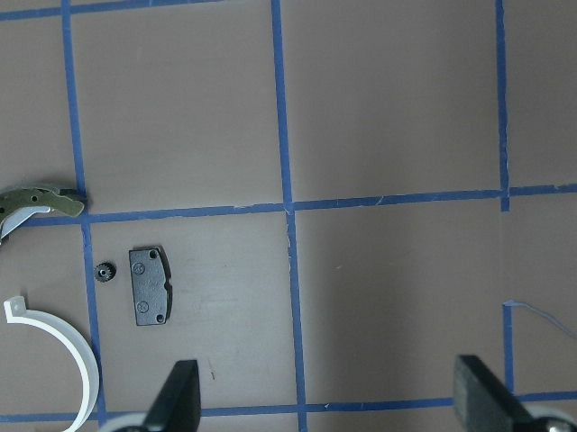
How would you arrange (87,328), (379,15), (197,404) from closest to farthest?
(197,404) → (379,15) → (87,328)

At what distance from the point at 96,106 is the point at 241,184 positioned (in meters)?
0.19

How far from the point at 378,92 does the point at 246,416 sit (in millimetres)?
405

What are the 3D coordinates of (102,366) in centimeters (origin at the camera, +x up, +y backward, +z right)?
(-17.8, -49.8, -22.5)

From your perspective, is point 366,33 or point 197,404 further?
point 366,33

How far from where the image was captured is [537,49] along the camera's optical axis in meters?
0.46

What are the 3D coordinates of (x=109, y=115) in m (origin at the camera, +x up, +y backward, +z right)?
(0.117, -0.478, -0.207)

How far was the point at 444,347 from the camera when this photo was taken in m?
0.48

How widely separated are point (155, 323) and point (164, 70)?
0.29 metres

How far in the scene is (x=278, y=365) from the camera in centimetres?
49.0

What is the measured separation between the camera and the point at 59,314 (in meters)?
0.50

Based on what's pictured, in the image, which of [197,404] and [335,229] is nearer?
[197,404]

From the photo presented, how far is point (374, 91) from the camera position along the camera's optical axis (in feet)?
1.53

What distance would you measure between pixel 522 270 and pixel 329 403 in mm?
269

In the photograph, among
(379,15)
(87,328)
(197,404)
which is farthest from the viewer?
(87,328)

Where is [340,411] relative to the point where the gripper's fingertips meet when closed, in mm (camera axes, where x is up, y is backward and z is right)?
(-171, -330, 45)

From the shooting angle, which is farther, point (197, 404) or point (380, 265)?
point (380, 265)

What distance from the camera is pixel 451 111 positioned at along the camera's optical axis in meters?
0.46

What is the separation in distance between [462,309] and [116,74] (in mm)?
476

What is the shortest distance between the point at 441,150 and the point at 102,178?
38.7 cm

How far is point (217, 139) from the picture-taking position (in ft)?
1.56

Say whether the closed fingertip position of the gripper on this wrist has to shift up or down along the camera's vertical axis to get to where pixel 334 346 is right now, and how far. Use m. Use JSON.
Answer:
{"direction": "down", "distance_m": 0.093}

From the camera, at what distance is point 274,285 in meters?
0.48

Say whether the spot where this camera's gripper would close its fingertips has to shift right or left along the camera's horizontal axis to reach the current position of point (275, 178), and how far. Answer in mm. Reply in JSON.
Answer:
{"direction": "left", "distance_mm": 30}

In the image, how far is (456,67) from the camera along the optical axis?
1.510 ft

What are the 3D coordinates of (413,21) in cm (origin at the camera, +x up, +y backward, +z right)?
(21.6, -45.8, 13.4)

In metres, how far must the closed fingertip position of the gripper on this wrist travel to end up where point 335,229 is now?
0.32
